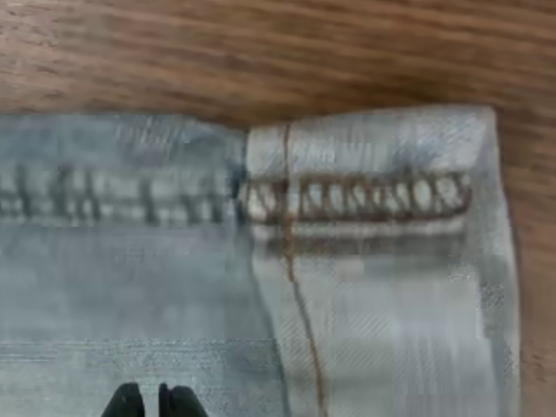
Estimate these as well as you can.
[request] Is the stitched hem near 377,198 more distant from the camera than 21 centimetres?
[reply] No.
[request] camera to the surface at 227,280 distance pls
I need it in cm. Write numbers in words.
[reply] Eleven centimetres.
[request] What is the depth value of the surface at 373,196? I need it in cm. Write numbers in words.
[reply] Ten centimetres.
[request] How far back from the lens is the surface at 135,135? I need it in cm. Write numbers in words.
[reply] Ten centimetres.
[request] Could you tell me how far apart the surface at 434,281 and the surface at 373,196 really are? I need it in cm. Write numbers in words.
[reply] Two centimetres.
